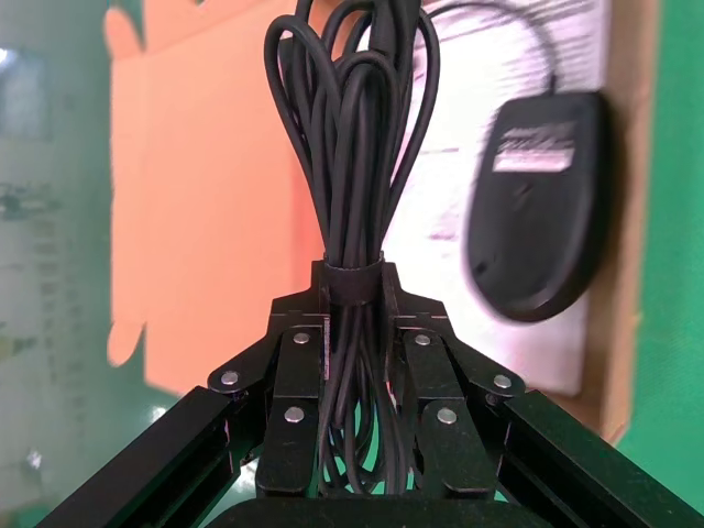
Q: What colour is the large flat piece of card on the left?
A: The large flat piece of card is orange.
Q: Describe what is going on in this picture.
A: A black gripper is holding up a bundle of cable that is gathered in the middle by a band. Behind it are a flat piece of card with tabs, some printed paper and a rounded device with a label on it. A green surface shows along the right side, and a pale, shiny area is on the left.
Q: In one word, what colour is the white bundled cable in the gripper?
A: Black
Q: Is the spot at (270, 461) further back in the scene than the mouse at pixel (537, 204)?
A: No
